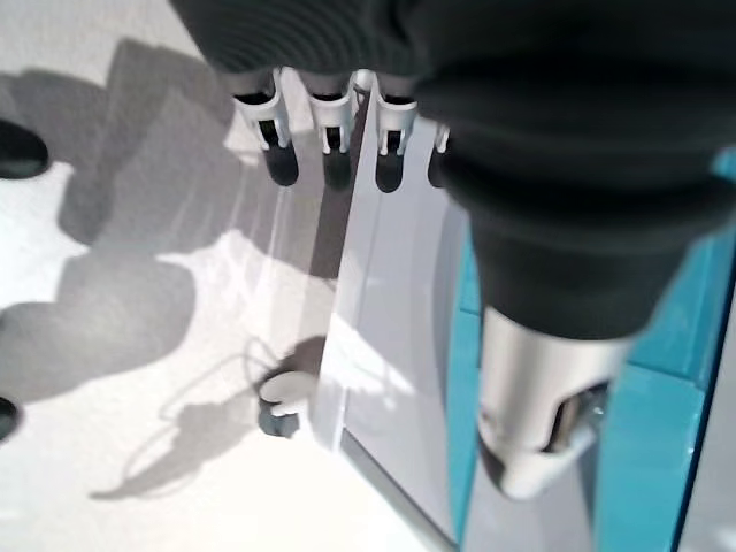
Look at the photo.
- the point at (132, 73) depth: 16.4 inches
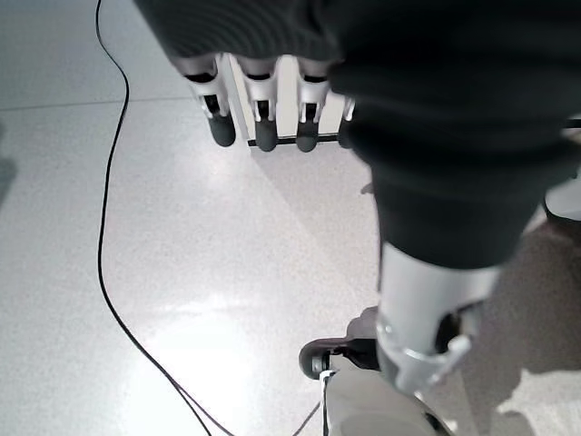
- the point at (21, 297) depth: 20.7 inches
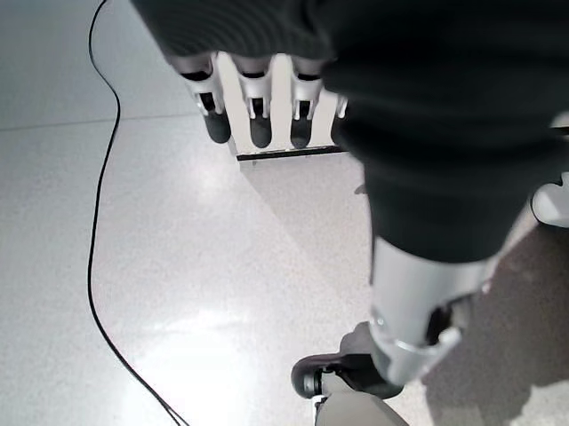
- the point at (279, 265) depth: 20.6 inches
